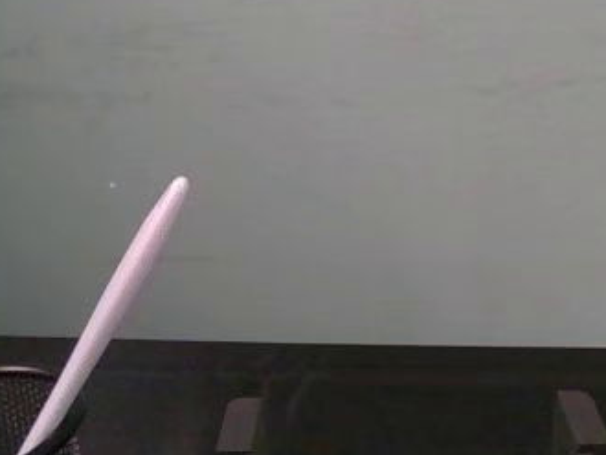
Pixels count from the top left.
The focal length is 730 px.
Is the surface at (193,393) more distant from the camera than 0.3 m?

Yes.

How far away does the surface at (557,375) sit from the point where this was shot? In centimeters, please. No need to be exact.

46 cm.

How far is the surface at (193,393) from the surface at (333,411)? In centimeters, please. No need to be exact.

9 cm.

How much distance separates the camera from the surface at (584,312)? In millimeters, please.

805 mm.

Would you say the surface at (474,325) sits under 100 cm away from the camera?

Yes.

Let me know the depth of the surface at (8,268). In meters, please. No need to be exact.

0.92 m.

